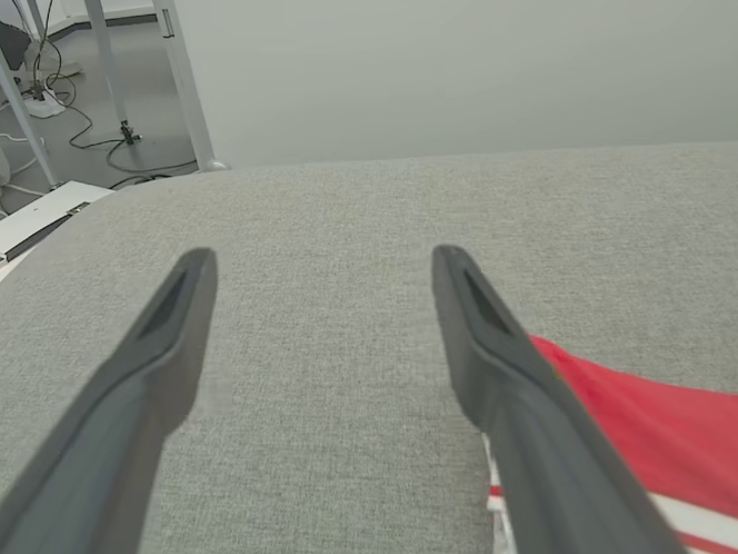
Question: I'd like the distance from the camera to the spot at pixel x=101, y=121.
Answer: Around 1.606 metres.

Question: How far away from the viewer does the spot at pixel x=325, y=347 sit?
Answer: Around 0.268 metres.

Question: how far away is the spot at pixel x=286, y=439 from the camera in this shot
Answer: Around 0.231 metres.

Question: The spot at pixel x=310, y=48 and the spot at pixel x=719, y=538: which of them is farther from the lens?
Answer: The spot at pixel x=310, y=48.

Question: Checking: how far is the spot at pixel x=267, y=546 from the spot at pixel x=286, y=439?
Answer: Around 0.043 metres.

